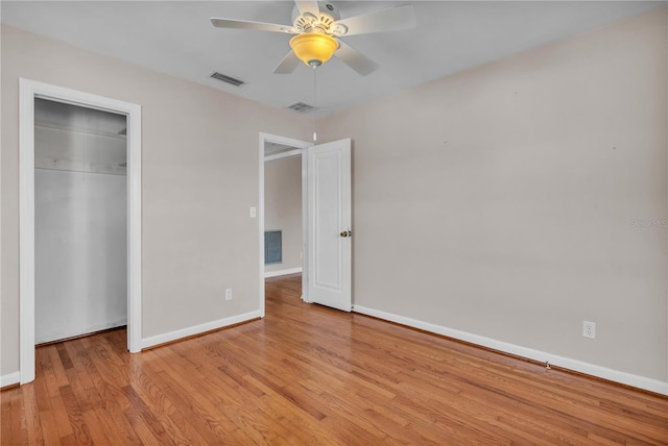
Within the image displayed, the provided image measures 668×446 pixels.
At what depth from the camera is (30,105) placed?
7.66 ft

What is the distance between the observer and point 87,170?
326cm

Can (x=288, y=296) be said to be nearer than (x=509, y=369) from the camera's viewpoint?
No

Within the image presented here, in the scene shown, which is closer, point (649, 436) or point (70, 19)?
point (649, 436)

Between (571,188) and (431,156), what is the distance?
1197mm

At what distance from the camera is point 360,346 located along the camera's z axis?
295 cm

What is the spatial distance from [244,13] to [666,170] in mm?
2885

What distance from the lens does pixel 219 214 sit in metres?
3.43

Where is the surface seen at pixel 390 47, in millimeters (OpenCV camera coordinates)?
(440, -1361, 2572)

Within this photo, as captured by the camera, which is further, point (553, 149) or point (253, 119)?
point (253, 119)

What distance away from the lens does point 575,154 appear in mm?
2449

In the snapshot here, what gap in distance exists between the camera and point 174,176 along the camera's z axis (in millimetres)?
3086

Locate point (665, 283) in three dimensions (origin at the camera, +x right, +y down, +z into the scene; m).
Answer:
(2.13, 0.39, 2.14)

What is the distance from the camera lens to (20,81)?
2.29m

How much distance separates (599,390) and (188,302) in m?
3.34

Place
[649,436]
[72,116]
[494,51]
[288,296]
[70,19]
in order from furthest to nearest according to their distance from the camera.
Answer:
[288,296], [72,116], [494,51], [70,19], [649,436]

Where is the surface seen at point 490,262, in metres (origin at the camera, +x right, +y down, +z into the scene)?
(1.35, 0.34, 2.88)

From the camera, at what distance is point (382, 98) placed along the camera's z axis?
12.0 feet

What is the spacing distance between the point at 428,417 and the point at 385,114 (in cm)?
287

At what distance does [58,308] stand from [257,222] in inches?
78.5

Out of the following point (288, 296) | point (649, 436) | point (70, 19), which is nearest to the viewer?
point (649, 436)

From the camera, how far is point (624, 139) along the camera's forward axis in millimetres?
2268

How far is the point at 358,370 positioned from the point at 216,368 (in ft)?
3.55
